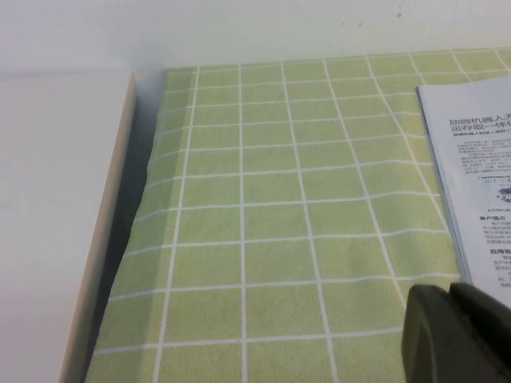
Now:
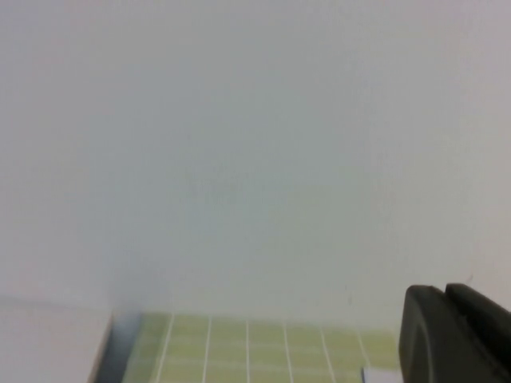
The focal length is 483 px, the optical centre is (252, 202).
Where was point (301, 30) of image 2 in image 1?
out of view
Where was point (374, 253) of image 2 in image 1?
out of view
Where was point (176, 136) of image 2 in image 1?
out of view
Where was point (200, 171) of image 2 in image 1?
out of view
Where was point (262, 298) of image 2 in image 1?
[294, 32]
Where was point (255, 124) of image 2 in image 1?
out of view
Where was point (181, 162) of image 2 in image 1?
out of view
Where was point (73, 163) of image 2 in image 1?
out of view
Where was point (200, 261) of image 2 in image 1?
out of view
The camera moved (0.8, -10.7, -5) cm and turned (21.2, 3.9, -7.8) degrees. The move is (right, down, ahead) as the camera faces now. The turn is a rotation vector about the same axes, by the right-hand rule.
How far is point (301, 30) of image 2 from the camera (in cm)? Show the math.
Same point in image 1: out of view, so can't triangulate
Estimated depth ≈ 52.9 cm
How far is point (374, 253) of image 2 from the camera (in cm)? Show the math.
Same point in image 1: out of view, so can't triangulate
Estimated depth ≈ 65.1 cm
